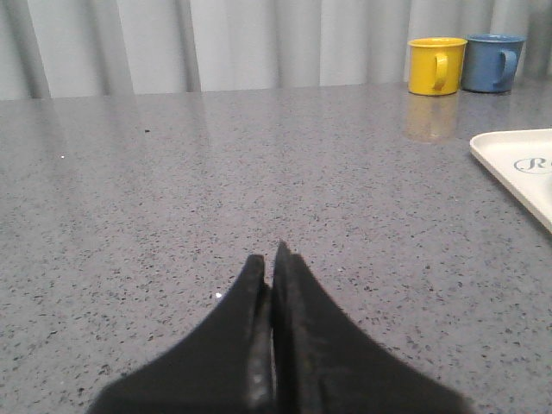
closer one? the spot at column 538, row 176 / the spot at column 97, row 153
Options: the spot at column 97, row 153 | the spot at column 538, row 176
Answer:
the spot at column 538, row 176
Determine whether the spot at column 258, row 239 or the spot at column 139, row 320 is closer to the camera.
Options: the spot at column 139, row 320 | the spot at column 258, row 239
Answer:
the spot at column 139, row 320
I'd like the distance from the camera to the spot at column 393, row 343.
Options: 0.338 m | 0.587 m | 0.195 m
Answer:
0.195 m
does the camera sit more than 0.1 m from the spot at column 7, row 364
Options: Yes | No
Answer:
Yes
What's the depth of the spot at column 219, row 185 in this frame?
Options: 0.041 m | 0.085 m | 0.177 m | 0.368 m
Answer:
0.368 m
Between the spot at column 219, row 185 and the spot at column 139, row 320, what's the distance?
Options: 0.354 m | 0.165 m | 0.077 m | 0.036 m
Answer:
0.165 m
